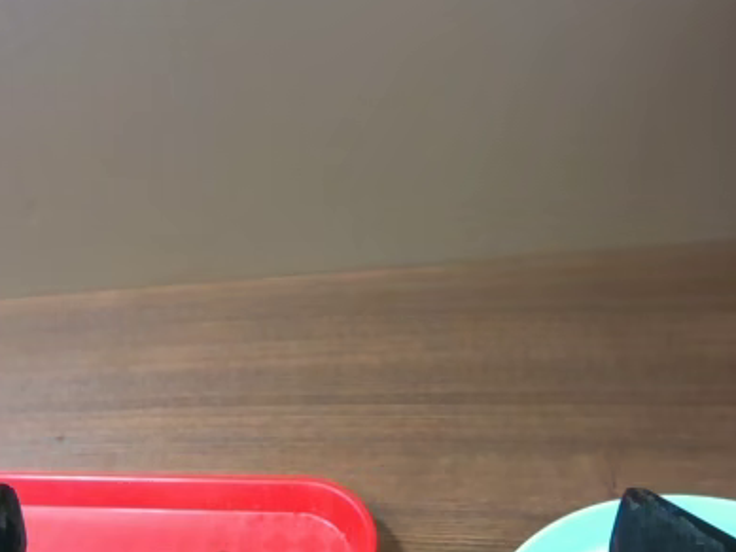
Query: camera to the spot at pixel (x=8, y=465) distance pls
Report lengths in centimeters.
Result: 40.8
Query: Looking at this photo, is the spot at pixel (x=42, y=205) or the spot at pixel (x=587, y=424) farther from where the picture was taken?
Result: spot at pixel (x=42, y=205)
Query: How far back from the lens is the spot at pixel (x=513, y=133)? Report lengths in centimeters.
Result: 56.5
Query: What distance is there between the spot at pixel (x=513, y=133) and the spot at pixel (x=184, y=129)? Report lengths in centimeters.
Result: 30.8
Query: Check which of the spot at pixel (x=706, y=505) and the spot at pixel (x=40, y=6) is farther from the camera.
Result: spot at pixel (x=40, y=6)
Query: Now find how far the spot at pixel (x=42, y=205) is from the spot at pixel (x=8, y=465). Report lengths in centimeters.
Result: 32.0
Query: Has the spot at pixel (x=184, y=129) got more than 80 cm of space between it and the camera? True or false?
Result: false
Query: What distance is there between the spot at pixel (x=706, y=505) and the spot at pixel (x=40, y=6)? Report lengths in centimeters.
Result: 62.6
